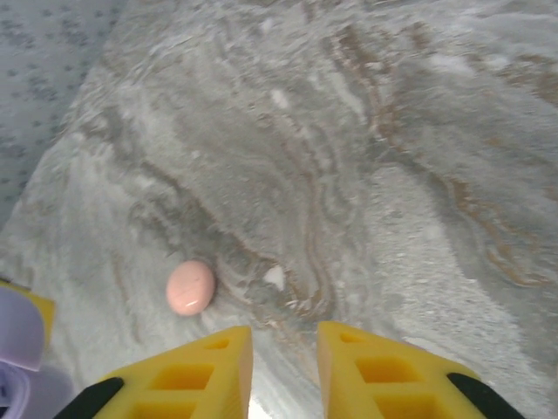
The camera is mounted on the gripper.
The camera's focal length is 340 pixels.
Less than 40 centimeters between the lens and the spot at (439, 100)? Yes
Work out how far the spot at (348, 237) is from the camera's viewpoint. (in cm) 26.4
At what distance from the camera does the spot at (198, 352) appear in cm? 7.4
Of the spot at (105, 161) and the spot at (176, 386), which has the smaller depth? spot at (176, 386)
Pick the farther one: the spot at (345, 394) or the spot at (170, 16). spot at (170, 16)
